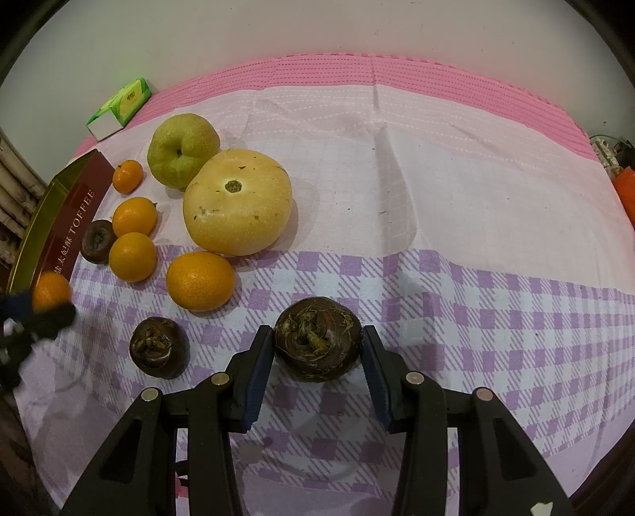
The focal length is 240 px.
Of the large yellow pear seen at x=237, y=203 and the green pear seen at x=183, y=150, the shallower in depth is the large yellow pear.
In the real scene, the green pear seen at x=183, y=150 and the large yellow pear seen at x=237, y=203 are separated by 9.1 centimetres, point to point.
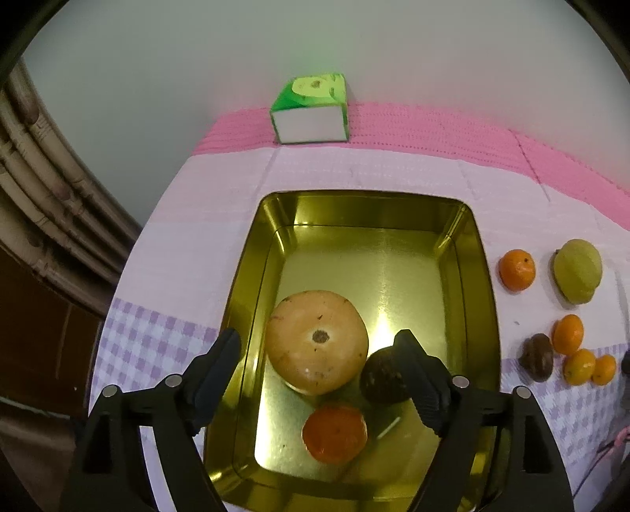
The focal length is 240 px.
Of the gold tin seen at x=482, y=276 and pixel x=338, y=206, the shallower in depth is the gold tin seen at x=482, y=276.
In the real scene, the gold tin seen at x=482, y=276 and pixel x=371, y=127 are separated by 26.7 centimetres, point to point.
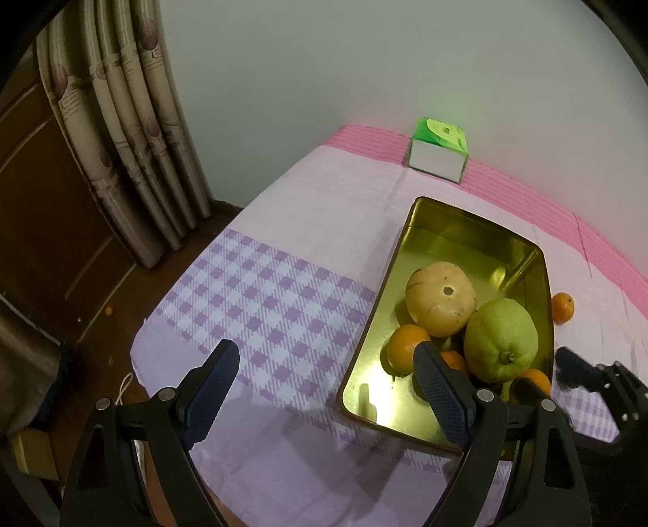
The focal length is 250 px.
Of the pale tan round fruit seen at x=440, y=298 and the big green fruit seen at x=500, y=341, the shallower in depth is the big green fruit.
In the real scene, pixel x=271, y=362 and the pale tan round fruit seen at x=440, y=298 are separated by 15.1 centimetres, point to point.
